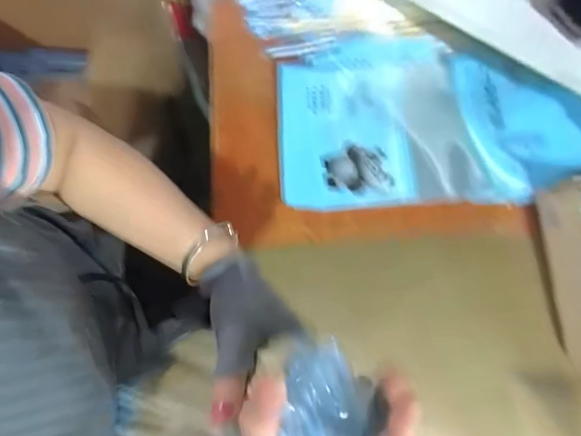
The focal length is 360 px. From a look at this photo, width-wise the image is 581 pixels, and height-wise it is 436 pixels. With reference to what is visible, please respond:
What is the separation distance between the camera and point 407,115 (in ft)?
1.76

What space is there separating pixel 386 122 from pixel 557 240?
25.3 cm

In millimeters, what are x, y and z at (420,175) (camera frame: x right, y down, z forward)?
(180, -60, 521)

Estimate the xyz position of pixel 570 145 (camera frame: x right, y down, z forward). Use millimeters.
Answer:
(356, -93, 493)

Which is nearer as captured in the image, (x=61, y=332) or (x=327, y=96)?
(x=61, y=332)

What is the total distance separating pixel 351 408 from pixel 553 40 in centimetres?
45.1

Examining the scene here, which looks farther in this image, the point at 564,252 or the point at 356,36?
the point at 356,36

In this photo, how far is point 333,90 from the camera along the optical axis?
0.51 metres

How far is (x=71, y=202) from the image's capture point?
0.30 metres

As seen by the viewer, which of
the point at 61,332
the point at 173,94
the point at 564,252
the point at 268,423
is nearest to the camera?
the point at 268,423

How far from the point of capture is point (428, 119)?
536 millimetres

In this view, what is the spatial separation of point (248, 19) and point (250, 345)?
468 millimetres

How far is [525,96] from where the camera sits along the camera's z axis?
0.51m

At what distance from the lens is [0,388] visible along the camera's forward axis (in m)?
0.19

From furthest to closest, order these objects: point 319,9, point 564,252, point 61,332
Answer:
point 319,9 → point 564,252 → point 61,332

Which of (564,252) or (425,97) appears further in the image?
(425,97)

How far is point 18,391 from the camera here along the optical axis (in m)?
0.20

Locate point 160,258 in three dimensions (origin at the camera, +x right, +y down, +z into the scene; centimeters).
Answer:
(-11.9, 3.7, 32.0)

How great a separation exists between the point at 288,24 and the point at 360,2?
10.4cm

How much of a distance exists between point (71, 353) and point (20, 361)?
0.04 m

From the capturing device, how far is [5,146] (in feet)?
0.75

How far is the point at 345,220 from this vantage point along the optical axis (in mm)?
478

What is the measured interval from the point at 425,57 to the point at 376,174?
0.18m
